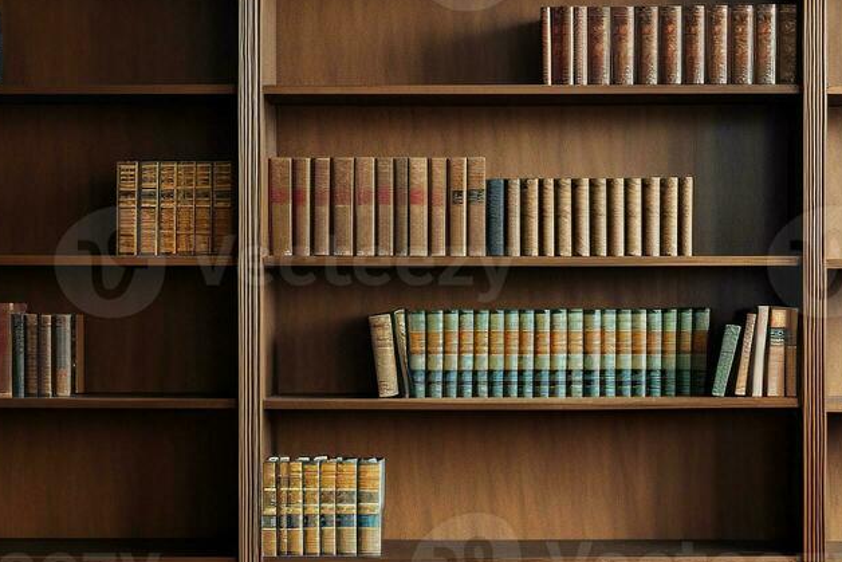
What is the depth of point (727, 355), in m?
3.686
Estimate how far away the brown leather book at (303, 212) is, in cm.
369.5
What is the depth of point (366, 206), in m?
3.680
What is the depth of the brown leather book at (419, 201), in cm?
368.0
